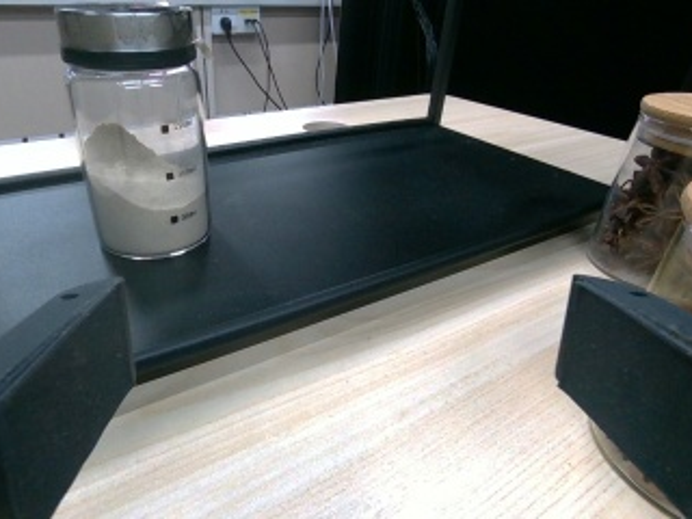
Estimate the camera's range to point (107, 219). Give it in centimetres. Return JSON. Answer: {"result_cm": 22.6}
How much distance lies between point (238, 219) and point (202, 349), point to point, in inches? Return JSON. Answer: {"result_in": 4.6}
